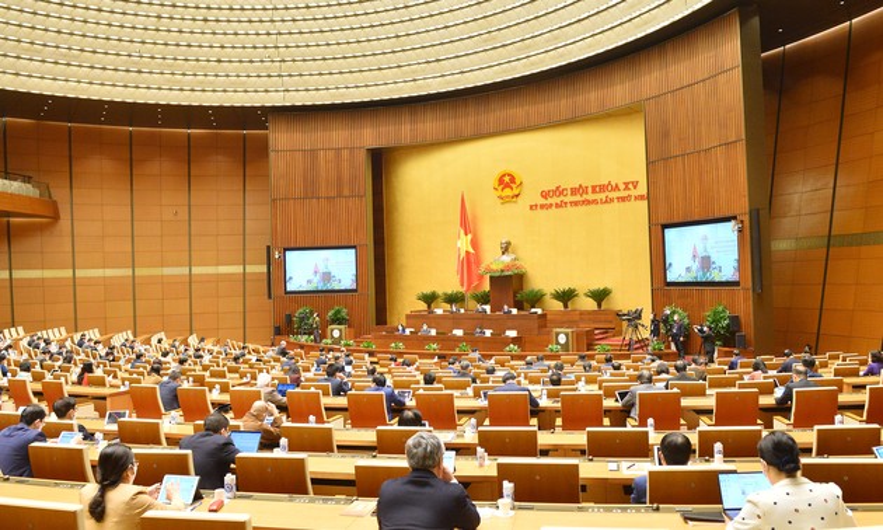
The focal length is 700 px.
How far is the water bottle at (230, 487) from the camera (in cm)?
426.6
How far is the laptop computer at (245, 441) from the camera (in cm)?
527.0
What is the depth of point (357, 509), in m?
3.844
